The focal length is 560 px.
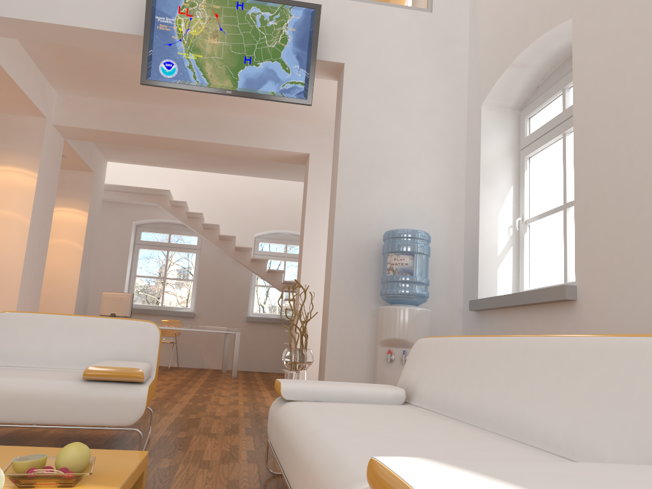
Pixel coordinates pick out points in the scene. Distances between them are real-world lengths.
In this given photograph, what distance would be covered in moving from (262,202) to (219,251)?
49.7 inches

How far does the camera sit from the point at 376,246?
4.66 m

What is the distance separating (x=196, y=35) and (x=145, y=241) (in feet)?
23.2

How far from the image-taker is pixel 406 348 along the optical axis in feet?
13.6

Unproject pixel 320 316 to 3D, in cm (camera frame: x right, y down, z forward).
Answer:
(-7, 88, 696)

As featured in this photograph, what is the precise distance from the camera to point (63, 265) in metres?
8.53

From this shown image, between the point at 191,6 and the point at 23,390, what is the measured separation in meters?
3.28

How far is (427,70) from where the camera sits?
499 cm

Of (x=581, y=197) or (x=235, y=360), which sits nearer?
(x=581, y=197)

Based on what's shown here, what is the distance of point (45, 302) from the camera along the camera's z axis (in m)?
8.40

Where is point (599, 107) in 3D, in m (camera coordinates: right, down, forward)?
(1.48, -0.74, 3.05)

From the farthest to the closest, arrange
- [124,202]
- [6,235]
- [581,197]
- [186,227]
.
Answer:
[186,227]
[124,202]
[6,235]
[581,197]

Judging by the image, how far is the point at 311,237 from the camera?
7099 mm

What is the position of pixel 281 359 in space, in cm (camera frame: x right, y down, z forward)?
(-85, 217, 1067)

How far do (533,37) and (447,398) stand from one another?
2.87 metres

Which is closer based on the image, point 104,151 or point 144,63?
point 144,63

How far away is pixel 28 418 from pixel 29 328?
30.5 inches

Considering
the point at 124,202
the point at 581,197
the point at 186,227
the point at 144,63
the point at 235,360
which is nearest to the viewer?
the point at 581,197

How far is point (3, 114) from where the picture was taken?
6.58 meters

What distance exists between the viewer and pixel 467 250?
4.71 meters

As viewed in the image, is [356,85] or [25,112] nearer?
[356,85]

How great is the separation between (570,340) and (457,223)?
337 centimetres

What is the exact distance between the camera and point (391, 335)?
13.6 ft
